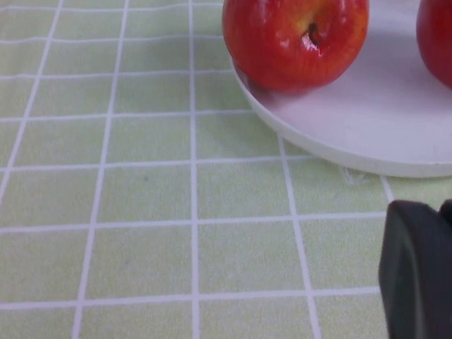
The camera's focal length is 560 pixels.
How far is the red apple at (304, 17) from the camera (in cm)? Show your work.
Physical span ≈ 7.7 cm
Edge pixels: (222, 17), (368, 17)
Apparent span = 368 − 222 = 146 px
Depth = focal length × physical span / apparent span = 560 × 7.7 / 146 = 29.5 cm
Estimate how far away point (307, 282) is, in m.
0.243
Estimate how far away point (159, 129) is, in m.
0.315
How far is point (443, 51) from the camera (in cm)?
30.4
